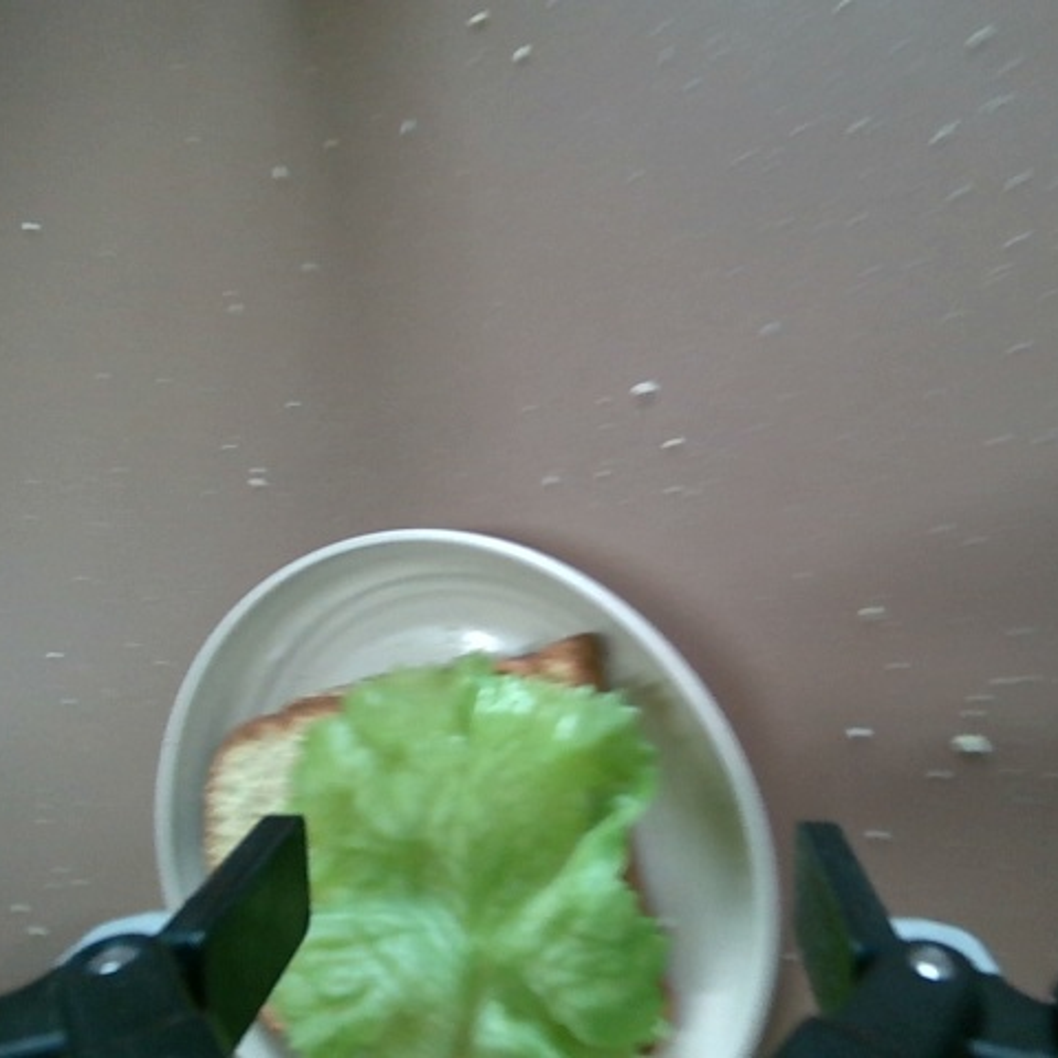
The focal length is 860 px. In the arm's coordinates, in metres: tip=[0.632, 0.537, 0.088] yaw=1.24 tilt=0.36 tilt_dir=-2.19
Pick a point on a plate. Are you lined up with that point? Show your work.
Plate: at (373, 605)
Where the gripper would land: (672, 740)
Gap right in the picture ≈ -0.094 m
Gap up in the picture ≈ 0.036 m
Picture right, in the arm's axes = (cos(yaw), sin(yaw)) = (cos(1.24), sin(1.24)) = (0.325, 0.946)
Picture up, in the arm's axes = (-sin(yaw), cos(yaw)) = (-0.946, 0.325)
Move = gap right × picture right + gap up × picture up = -0.094 × (0.325, 0.946) + 0.036 × (-0.946, 0.325) = (-0.065, -0.077) m
Target = tip + move = (0.632, 0.537) + (-0.065, -0.077) = (0.567, 0.460) m
Distance to move = √((-0.065)² + (-0.077)²) = 0.101 m
Lined up (within 0.02 m)? 0.101 ≥ 0.02, so no
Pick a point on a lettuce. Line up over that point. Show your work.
Lettuce: at (470, 799)
Where the gripper would land: (672, 740)
Gap right in the picture ≈ -0.046 m
Gap up in the picture ≈ -0.011 m
Picture right, in the arm's axes = (cos(yaw), sin(yaw)) = (cos(1.24), sin(1.24)) = (0.325, 0.946)
Picture up, in the arm's axes = (-sin(yaw), cos(yaw)) = (-0.946, 0.325)
Move = gap right × picture right + gap up × picture up = -0.046 × (0.325, 0.946) + (-0.011) × (-0.946, 0.325) = (-0.005, -0.047) m
Target = tip + move = (0.632, 0.537) + (-0.005, -0.047) = (0.627, 0.490) m
Distance to move = √((-0.005)² + (-0.047)²) = 0.047 m
Lined up before moving (within 0.02 m)? 0.047 ≥ 0.02, so no
